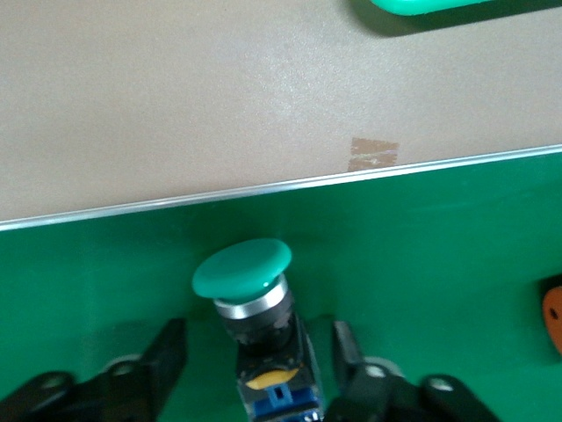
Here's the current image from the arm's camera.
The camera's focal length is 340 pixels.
Q: How far away is the green tray seen at (434, 259) from the hand's fingertips? [centimeters] Just the number.
A: 8.8
Q: How far does the green-capped button seen at (241, 272) sit from the gripper fingertips? [centimeters] Just the number.
A: 4.7
